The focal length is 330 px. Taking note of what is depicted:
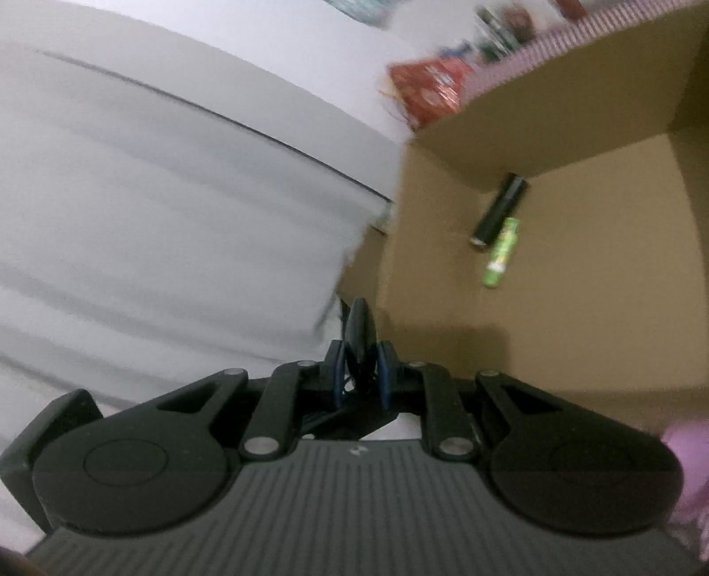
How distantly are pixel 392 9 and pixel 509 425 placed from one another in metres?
1.39

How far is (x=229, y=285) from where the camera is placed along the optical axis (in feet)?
3.32

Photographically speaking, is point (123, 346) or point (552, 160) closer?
point (552, 160)

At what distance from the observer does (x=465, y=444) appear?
0.06m

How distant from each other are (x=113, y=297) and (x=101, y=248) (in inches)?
6.03

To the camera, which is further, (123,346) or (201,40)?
(123,346)

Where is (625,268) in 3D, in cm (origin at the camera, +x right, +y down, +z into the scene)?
(19.0, -0.5, 18.3)

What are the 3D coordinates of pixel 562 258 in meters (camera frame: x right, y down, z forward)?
(0.161, -0.014, 0.231)

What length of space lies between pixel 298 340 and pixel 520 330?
3.297 ft

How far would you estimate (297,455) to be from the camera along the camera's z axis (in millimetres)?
55

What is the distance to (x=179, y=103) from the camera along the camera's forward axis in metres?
0.87

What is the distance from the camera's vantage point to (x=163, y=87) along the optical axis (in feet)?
2.67

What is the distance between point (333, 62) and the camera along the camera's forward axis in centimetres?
86.1

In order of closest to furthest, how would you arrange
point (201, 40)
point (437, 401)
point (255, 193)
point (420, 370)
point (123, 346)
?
point (437, 401) → point (420, 370) → point (201, 40) → point (123, 346) → point (255, 193)

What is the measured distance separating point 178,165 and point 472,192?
3.126 feet

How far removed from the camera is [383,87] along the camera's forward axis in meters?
0.96

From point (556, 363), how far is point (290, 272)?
1.01m

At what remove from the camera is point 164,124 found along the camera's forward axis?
2.800 feet

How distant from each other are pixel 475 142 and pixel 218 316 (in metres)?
0.95

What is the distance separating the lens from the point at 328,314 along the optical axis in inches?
48.67

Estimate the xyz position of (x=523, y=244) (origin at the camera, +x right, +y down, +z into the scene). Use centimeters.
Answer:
(14.1, -2.8, 26.4)

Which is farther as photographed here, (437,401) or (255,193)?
(255,193)

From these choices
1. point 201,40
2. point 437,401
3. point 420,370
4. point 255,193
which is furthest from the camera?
point 255,193
